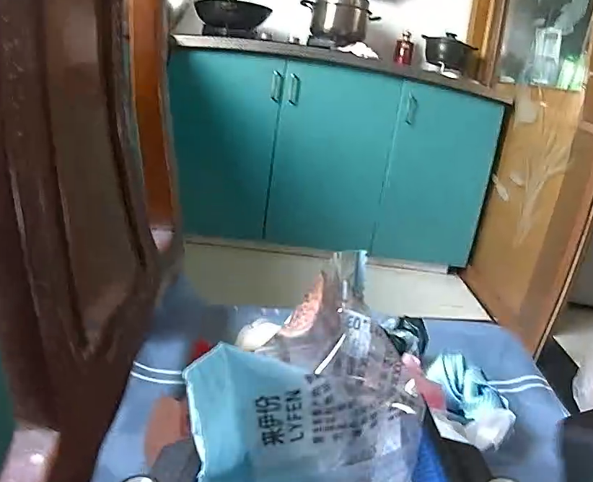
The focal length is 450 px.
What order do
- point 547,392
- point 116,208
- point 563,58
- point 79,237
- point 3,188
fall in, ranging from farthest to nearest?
point 563,58, point 547,392, point 116,208, point 79,237, point 3,188

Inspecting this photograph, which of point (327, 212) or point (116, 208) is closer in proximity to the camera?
point (116, 208)

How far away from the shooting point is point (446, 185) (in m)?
1.662

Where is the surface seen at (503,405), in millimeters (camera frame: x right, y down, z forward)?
(174, 135, 324)

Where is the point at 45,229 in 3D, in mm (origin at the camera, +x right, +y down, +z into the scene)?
(-121, -9, 190)

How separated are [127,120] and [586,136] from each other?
1.259 meters

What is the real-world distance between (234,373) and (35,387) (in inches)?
6.05

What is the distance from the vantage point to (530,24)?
56.98 inches

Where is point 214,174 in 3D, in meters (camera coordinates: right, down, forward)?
(-0.303, -0.248, 1.617)

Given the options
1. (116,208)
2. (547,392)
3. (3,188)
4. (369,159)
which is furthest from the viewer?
(369,159)

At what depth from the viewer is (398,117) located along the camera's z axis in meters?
1.562

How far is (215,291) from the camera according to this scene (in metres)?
1.399

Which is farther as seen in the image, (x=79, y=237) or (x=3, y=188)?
(x=79, y=237)

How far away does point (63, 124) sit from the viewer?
8.36 inches

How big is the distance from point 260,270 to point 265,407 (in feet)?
4.947

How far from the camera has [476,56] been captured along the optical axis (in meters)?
1.839

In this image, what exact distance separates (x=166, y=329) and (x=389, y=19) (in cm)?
193.0

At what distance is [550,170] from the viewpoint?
1.258 meters

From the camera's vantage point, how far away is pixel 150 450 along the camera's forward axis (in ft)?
0.783

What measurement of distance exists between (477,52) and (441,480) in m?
2.161

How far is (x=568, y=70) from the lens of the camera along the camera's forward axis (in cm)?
121.1

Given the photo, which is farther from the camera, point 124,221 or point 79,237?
point 124,221

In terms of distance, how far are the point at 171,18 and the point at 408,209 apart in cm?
121.0
